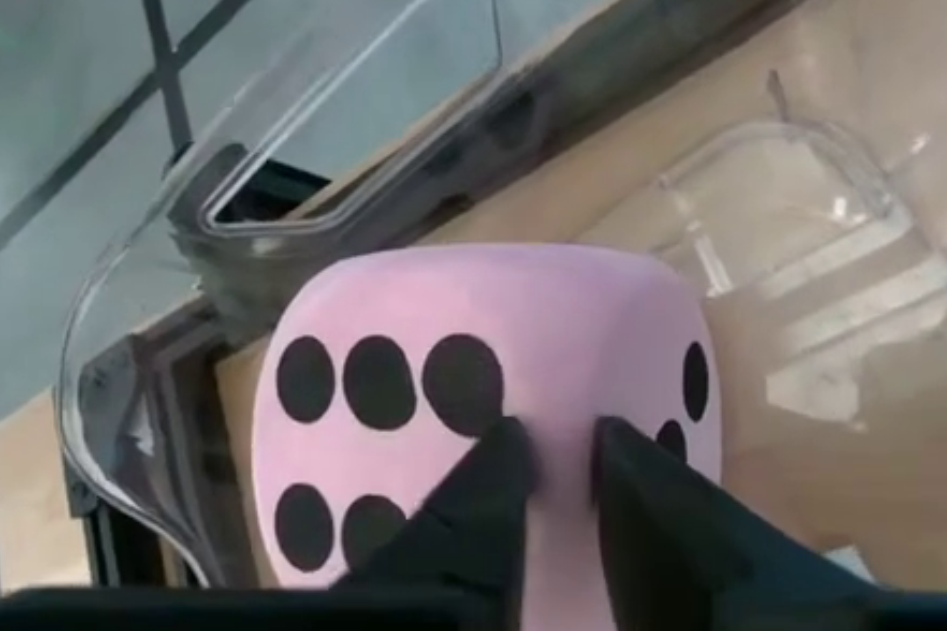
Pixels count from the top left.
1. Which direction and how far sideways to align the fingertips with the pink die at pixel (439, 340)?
Left 1.7 cm.
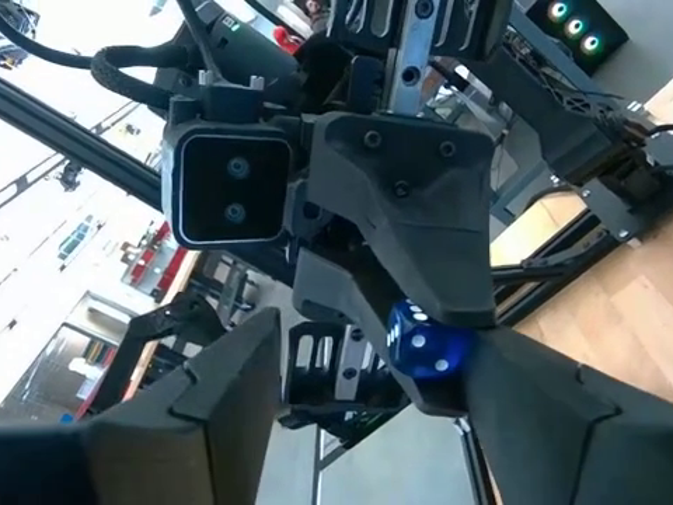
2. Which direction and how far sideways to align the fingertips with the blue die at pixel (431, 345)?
Right 1.3 cm.
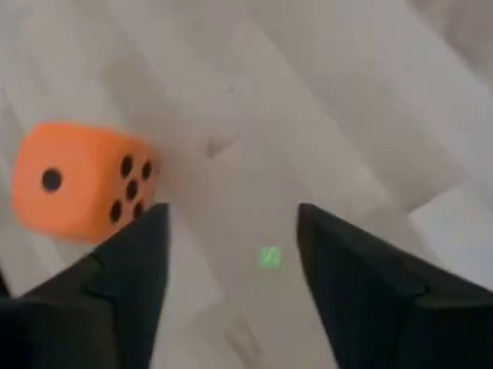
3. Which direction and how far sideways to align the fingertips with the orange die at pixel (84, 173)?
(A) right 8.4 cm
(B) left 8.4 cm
(B)
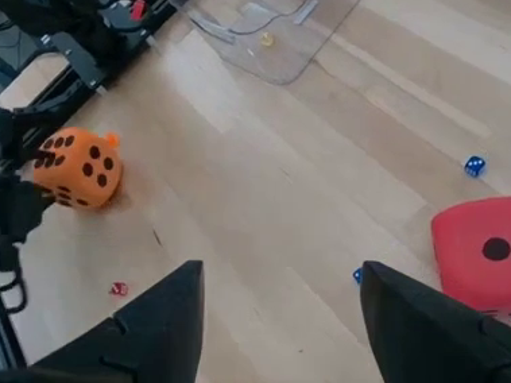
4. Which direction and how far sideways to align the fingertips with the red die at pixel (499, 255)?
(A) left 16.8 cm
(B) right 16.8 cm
(B)
